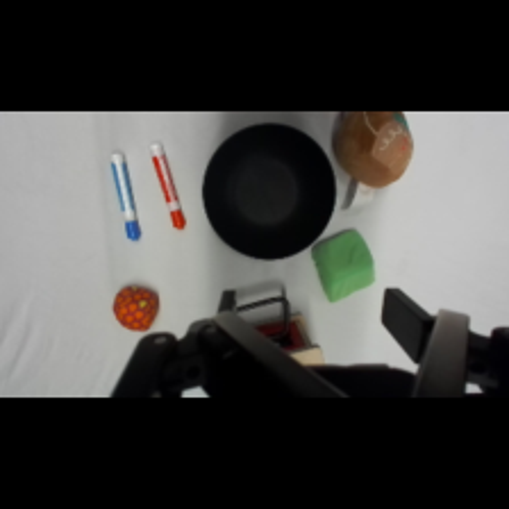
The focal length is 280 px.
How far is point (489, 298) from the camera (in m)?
0.495
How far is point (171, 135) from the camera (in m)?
0.396
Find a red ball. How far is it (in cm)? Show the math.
Position in the image: (135, 307)
Edge pixels: (136, 285), (136, 330)
Apparent span = 330 - 285 = 45 px
True span ≈ 6.7 cm
Distance from the camera = focal length · true span / apparent span = 280 · 6.7 / 45 = 41.7 cm
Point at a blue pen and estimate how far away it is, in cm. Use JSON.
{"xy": [126, 196], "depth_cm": 39.7}
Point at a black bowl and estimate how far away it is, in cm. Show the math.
Position in the image: (271, 189)
Edge pixels: (203, 190), (335, 190)
Apparent span = 335 - 203 = 132 px
True span ≈ 17.8 cm
Distance from the camera = focal length · true span / apparent span = 280 · 17.8 / 132 = 37.8 cm
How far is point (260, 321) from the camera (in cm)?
47.2
